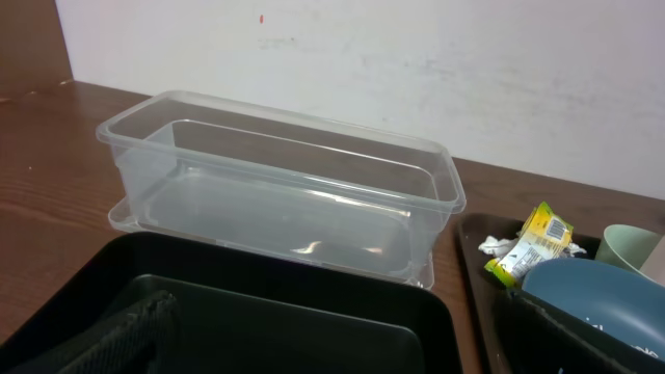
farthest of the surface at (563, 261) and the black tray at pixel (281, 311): The surface at (563, 261).
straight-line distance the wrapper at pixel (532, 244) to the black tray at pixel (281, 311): 0.263 m.
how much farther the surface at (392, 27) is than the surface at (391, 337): 0.244 m.
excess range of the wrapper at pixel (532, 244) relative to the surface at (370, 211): 0.058 m.
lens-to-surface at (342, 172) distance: 0.391 m.
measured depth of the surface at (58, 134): 0.461 m.
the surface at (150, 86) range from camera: 0.618 m.
